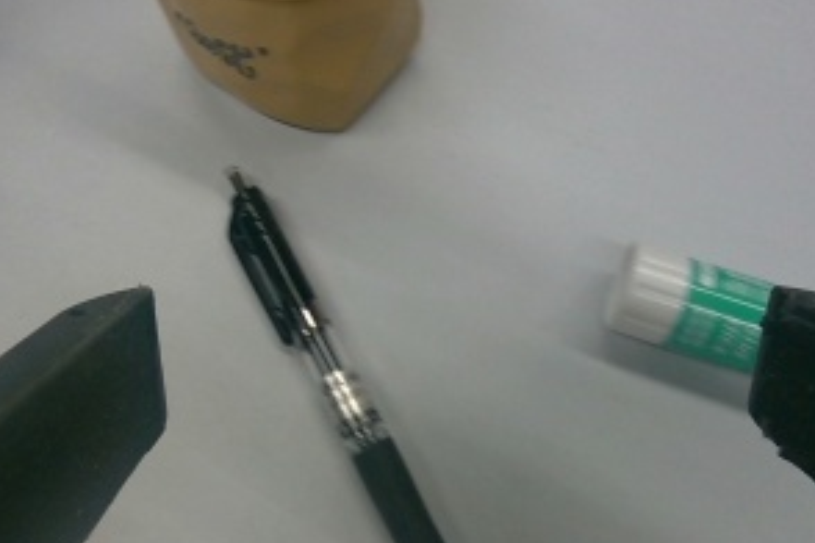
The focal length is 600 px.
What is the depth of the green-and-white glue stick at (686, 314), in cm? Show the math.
Real size ≈ 2.5 cm
Edge pixels: (674, 354), (703, 261)
Size in the image = sqrt((703 - 674)^2 + (354 - 261)^2) = 97 px
Distance from the camera = focal length * real size / size in the image = 600 * 2.5 / 97 = 15.5 cm
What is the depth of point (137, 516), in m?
0.15
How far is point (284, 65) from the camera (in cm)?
17.0
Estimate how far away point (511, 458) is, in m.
0.16
